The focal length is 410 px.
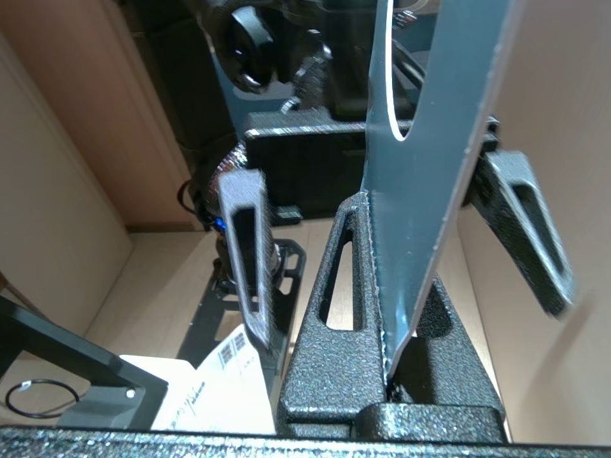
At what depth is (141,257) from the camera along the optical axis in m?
1.656

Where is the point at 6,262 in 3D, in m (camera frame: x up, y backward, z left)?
(-0.095, -1.205, 0.850)

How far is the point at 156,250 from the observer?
5.453ft

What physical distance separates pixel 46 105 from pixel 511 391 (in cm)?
157.2

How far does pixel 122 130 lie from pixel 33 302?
60.2 centimetres

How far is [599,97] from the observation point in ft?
1.499

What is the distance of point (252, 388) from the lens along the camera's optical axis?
41.9 cm

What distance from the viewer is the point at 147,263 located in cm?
161.8

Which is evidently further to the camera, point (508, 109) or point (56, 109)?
point (56, 109)

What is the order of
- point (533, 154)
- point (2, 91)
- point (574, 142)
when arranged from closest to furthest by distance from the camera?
point (574, 142) → point (533, 154) → point (2, 91)

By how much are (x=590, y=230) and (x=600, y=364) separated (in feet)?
0.569

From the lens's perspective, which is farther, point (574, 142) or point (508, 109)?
point (508, 109)

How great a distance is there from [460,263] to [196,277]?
90.0 centimetres

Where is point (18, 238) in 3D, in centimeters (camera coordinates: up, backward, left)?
(-2.9, -124.5, 84.1)

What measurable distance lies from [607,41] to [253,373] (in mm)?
527

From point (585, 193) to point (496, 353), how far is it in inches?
23.58

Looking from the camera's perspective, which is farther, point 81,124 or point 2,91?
point 81,124

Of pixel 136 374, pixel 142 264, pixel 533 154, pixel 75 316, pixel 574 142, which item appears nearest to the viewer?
pixel 136 374

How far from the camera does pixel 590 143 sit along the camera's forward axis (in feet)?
1.583

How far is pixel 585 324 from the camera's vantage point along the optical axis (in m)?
0.527

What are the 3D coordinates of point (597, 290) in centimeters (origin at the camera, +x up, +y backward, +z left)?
(-7.7, -48.9, -36.9)

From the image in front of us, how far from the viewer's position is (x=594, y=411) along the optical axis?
0.519m

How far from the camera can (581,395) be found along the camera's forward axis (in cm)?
55.3
